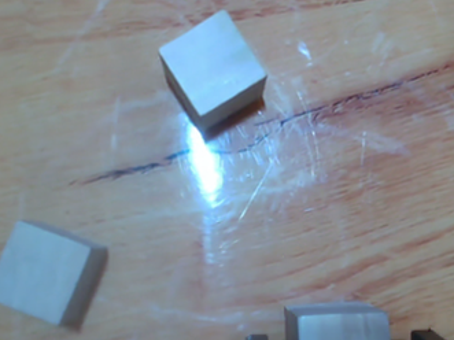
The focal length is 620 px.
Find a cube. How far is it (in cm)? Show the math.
Pixel: (52, 262)
Edge pixels: (30, 314), (64, 230)
Size in the image = sqrt((64 - 30)^2 + (314 - 230)^2) = 91 px
True size: about 3.2 cm
Distance from the camera = focal length * true size / size in the image = 620 * 3.2 / 91 = 21.8 cm
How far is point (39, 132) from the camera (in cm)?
25.8
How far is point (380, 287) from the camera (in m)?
0.252
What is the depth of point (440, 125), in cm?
25.7
